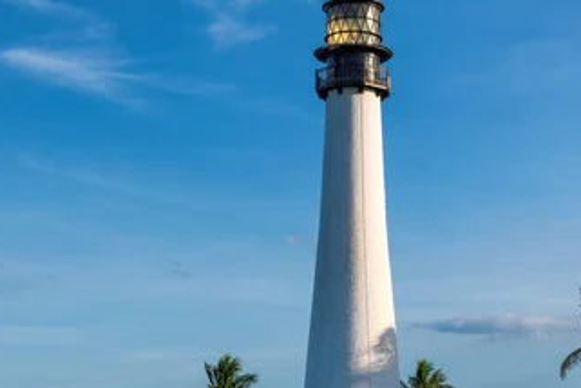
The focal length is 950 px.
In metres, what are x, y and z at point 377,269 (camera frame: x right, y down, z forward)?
(2.38, 2.07, 26.40)

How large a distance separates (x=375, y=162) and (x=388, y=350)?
17.3ft

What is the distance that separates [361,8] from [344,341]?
32.3 feet

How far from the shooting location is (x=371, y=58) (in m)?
27.7

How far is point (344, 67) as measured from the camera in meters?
27.4

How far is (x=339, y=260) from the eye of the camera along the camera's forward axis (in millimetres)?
26223

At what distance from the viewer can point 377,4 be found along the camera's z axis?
2873 centimetres

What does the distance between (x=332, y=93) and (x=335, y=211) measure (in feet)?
11.7

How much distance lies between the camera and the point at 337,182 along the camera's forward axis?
26.8m

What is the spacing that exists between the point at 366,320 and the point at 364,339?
542 millimetres

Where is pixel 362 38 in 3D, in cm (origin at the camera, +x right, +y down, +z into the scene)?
(209, -451, 2791)

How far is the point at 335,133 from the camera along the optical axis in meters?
27.2

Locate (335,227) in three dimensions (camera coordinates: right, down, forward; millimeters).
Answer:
(1242, 928, 26476)

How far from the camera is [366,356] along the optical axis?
2593 cm

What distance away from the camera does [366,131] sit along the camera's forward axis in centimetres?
2714

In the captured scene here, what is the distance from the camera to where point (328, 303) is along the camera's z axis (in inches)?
1031
